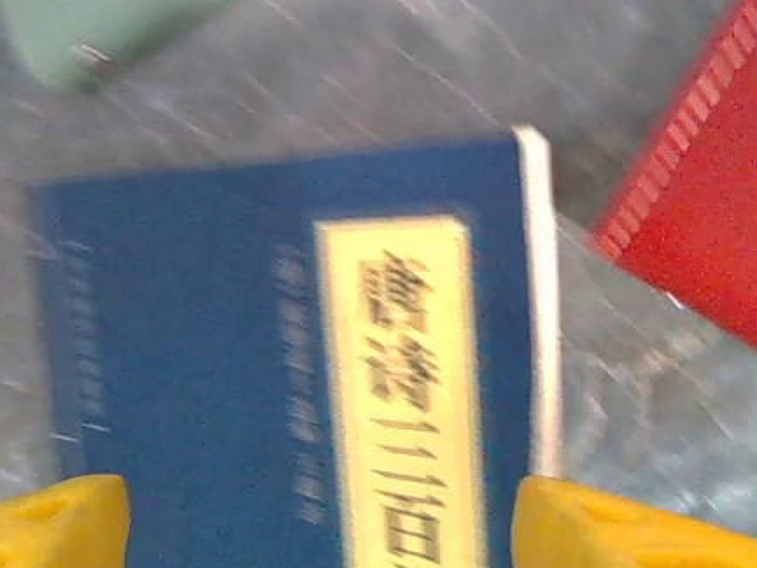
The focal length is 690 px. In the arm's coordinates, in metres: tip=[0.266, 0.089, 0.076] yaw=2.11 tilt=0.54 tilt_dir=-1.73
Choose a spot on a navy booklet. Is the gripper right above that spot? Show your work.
Navy booklet: pixel (304, 349)
Where the gripper would land: (420, 407)
Error right in the image ~ -0.026 m
Error up in the image ~ 0.009 m
Image right, in the arm's axes = (cos(yaw), sin(yaw)) = (cos(2.11), sin(2.11)) = (-0.513, 0.858)
Image up, in the arm's axes = (-sin(yaw), cos(yaw)) = (-0.858, -0.513)
Move = error right * image right + error up * image up = -0.026 * (-0.513, 0.858) + 0.009 * (-0.858, -0.513) = (0.006, -0.027) m
New position = tip + move = (0.266, 0.089) + (0.006, -0.027) = (0.272, 0.062) m
Length of the move = sqrt(0.006**2 + (-0.027)**2) = 0.028 m
Lined up (within 0.02 m)? 0.028 >= 0.02, so no
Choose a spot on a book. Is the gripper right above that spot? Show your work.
Book: pixel (740, 213)
Where the gripper would land: (420, 407)
Error right in the image ~ 0.052 m
Error up in the image ~ 0.040 m
Image right, in the arm's axes = (cos(yaw), sin(yaw)) = (cos(2.11), sin(2.11)) = (-0.513, 0.858)
Image up, in the arm's axes = (-sin(yaw), cos(yaw)) = (-0.858, -0.513)
Move = error right * image right + error up * image up = 0.052 * (-0.513, 0.858) + 0.040 * (-0.858, -0.513) = (-0.061, 0.024) m
New position = tip + move = (0.266, 0.089) + (-0.061, 0.024) = (0.205, 0.113) m
Length of the move = sqrt((-0.061)**2 + 0.024**2) = 0.066 m
Lined up (within 0.02 m)? 0.066 >= 0.02, so no
